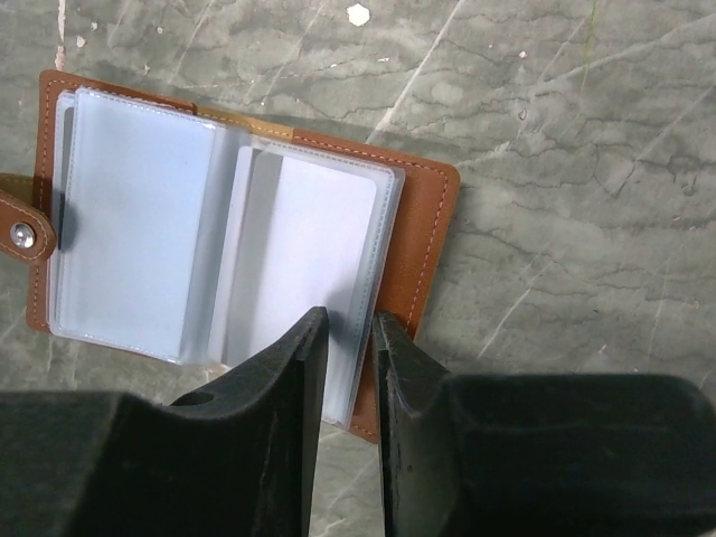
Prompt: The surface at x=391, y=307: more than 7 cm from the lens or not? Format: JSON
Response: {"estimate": true}

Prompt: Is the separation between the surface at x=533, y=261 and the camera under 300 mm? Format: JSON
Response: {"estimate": true}

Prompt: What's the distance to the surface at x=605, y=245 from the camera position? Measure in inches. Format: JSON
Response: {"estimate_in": 5.7}

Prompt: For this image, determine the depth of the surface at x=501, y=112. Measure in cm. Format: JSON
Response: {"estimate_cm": 14.3}

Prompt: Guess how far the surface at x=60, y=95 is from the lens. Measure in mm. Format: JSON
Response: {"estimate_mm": 157}

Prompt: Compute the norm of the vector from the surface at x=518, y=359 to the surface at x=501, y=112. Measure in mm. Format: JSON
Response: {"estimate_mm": 86}

